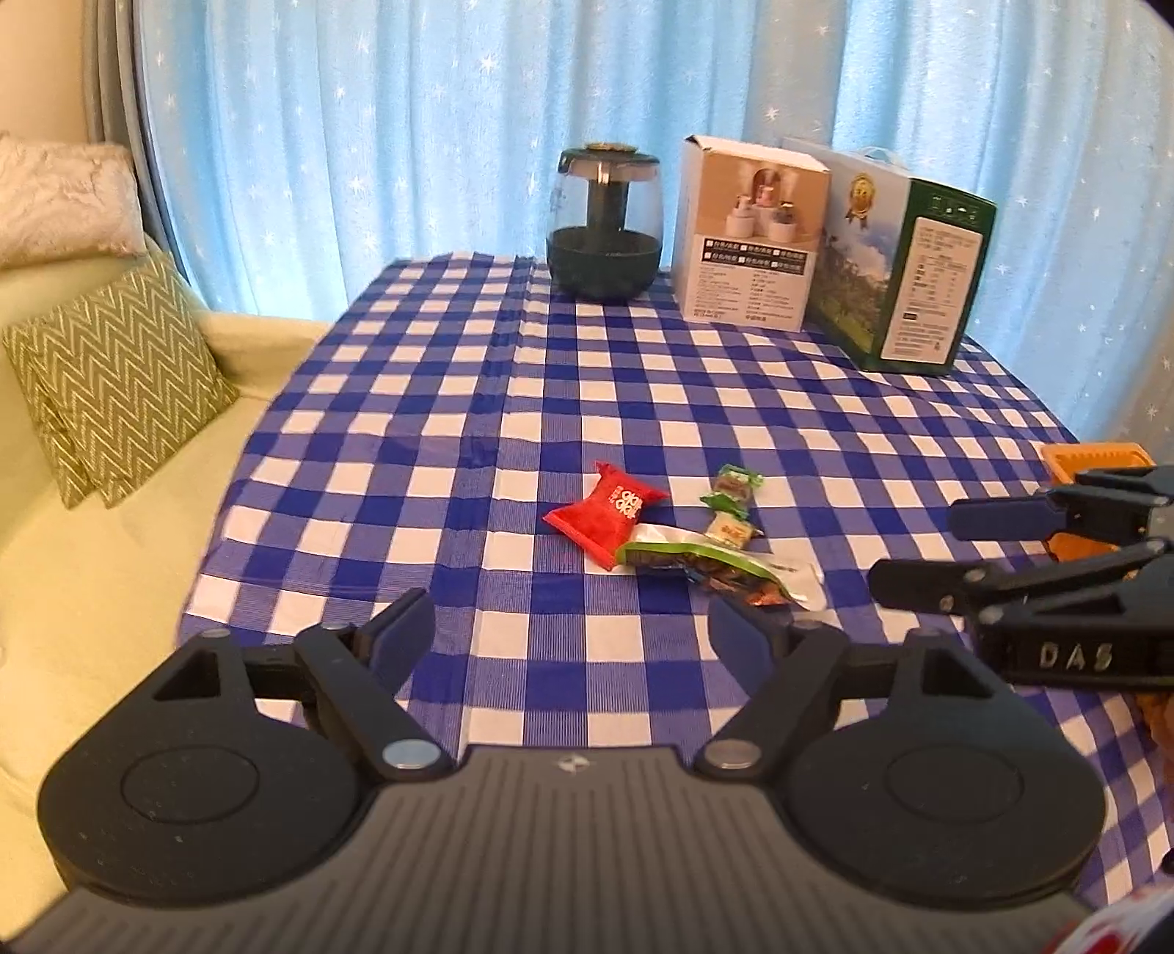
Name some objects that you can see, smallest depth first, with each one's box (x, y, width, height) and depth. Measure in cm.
red snack packet: [544, 462, 124, 108]; 30.1 cm
small yellow wrapped candy: [705, 511, 54, 39]; 30.9 cm
green snack packet: [700, 464, 64, 56]; 33.5 cm
green cardboard box: [780, 139, 216, 236]; 41.2 cm
white cardboard box: [671, 136, 159, 195]; 48.1 cm
dark green humidifier: [547, 143, 116, 159]; 54.8 cm

